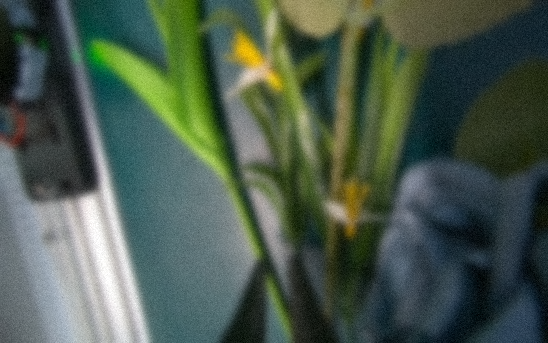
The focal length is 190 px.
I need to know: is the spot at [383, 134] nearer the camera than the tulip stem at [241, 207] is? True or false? True
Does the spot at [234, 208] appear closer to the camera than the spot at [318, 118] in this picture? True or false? False
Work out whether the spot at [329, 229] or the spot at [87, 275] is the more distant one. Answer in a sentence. Seen from the camera, of the spot at [329, 229] and the spot at [87, 275] the further one is the spot at [87, 275].
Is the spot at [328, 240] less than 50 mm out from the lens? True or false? False
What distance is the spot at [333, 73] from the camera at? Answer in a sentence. In this image, the depth of the spot at [333, 73] is roughly 89 mm.
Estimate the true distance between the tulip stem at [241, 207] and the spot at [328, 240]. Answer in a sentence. The direct distance between the tulip stem at [241, 207] and the spot at [328, 240] works out to 48 mm.
